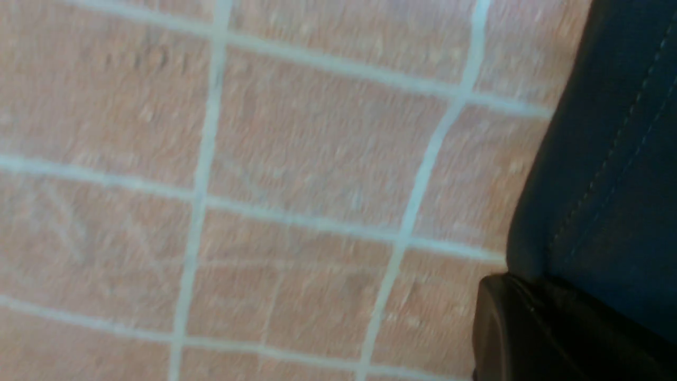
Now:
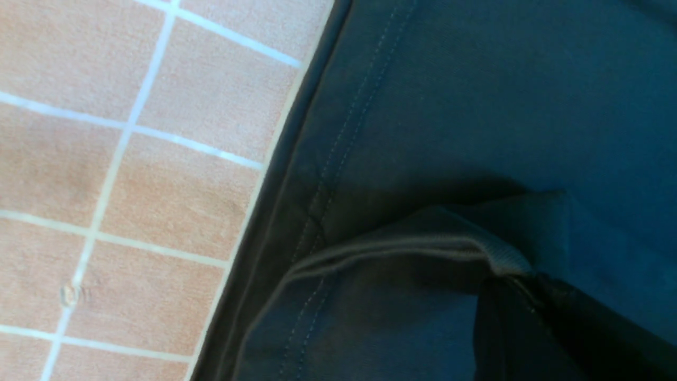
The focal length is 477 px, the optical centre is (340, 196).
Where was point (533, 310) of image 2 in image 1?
on the gripper
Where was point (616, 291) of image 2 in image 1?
out of view
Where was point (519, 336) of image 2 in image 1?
on the gripper
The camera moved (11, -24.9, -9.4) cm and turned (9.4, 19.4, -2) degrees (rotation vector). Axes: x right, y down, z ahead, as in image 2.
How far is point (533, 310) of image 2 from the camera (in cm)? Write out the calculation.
Same point in image 1: it moves with the camera, so can't triangulate
Estimated depth ~ 9.9 cm
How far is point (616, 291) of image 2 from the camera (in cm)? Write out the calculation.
Same point in image 1: out of view, so can't triangulate
Estimated depth ~ 23.4 cm
